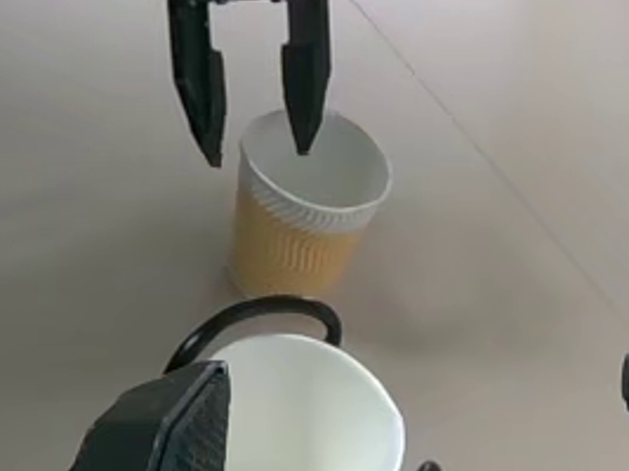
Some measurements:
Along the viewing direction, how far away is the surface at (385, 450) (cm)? 31.5 cm
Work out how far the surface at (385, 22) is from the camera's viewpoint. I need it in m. 0.719 m
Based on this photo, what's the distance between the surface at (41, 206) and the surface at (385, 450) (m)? 0.252 m
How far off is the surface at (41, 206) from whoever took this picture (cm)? 48.4 cm
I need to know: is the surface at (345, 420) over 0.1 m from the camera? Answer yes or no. yes
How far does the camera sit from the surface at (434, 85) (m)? 0.678 m
